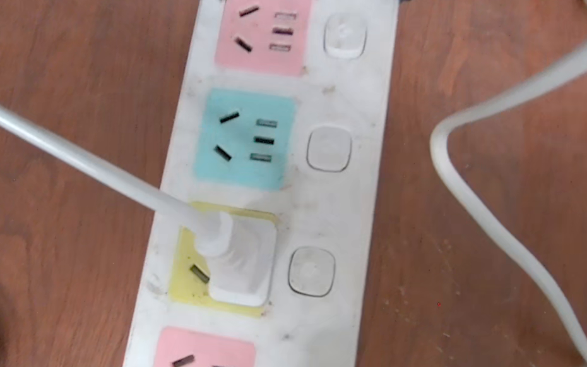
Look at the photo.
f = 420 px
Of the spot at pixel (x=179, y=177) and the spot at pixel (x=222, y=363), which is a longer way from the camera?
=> spot at pixel (x=179, y=177)
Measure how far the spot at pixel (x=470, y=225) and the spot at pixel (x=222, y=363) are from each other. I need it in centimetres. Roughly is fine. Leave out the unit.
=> 11
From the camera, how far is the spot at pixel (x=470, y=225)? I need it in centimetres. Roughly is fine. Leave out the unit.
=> 18
